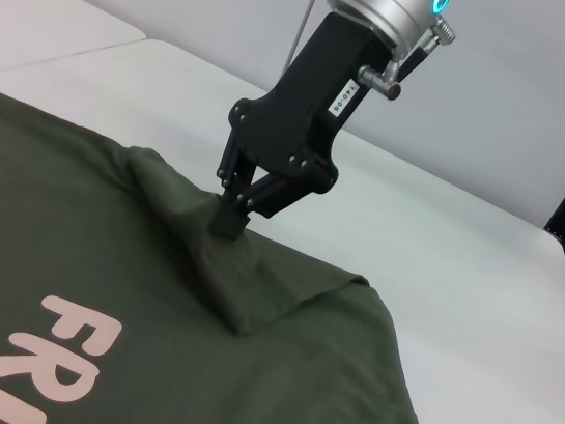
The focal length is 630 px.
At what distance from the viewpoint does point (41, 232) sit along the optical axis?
0.406 m

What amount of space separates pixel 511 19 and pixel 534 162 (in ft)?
0.561

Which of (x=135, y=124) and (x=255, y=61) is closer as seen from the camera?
(x=135, y=124)

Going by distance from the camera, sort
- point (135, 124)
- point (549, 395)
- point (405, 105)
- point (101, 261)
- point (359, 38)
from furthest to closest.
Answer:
point (405, 105), point (135, 124), point (549, 395), point (101, 261), point (359, 38)

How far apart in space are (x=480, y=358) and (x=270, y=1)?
1.685 feet

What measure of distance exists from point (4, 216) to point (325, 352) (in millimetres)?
222

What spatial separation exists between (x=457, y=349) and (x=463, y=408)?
2.55 inches

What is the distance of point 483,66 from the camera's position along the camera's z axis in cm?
73.9

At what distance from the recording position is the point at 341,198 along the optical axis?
631mm

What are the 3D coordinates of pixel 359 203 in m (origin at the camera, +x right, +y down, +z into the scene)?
(0.078, -0.008, 0.638)

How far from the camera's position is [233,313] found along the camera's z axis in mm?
405

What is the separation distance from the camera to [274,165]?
362mm

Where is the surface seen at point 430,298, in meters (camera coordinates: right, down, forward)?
(0.124, 0.072, 0.528)

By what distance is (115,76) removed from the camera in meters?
0.679

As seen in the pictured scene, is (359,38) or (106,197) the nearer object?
(359,38)

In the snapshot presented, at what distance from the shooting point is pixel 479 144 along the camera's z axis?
77.6cm

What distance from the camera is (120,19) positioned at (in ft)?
2.852

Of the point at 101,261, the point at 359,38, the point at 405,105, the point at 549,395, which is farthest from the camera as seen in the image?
the point at 405,105

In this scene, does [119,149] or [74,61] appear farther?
[74,61]

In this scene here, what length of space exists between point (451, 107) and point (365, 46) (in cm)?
45.6

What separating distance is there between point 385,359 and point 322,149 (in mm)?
156

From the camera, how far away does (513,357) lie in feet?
1.635

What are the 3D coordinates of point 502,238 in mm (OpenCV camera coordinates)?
(243, 30, 701)
